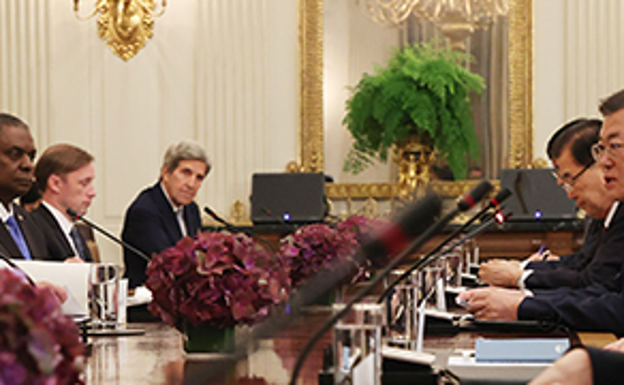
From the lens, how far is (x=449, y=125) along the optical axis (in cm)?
690

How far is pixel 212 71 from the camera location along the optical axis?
7.07 meters

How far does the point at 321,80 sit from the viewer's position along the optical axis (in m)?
7.10

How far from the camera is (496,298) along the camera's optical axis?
11.7ft

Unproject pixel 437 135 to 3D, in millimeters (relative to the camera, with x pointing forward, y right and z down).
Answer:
(6934, 658, -297)

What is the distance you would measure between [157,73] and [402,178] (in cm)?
145

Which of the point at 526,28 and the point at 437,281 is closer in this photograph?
the point at 437,281

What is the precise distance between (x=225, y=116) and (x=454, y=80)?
4.06ft

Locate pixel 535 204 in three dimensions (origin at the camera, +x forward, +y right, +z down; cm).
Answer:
(654, 111, 6)

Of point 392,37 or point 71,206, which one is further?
point 392,37

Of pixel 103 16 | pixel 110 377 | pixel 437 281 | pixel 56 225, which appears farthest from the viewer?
pixel 103 16

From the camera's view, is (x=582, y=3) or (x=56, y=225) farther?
(x=582, y=3)

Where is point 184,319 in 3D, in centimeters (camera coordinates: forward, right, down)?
(280, -28, 28)

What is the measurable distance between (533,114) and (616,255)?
269cm

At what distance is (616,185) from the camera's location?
12.1 feet

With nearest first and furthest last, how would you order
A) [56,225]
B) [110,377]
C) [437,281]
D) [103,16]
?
[110,377]
[437,281]
[56,225]
[103,16]

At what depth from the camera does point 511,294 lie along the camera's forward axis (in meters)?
3.62

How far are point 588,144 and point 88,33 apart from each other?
124 inches

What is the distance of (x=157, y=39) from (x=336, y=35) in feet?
3.20

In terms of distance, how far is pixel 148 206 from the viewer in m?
6.20

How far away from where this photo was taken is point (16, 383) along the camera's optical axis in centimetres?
124

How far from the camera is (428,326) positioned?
133 inches

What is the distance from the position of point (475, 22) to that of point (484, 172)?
0.81 meters
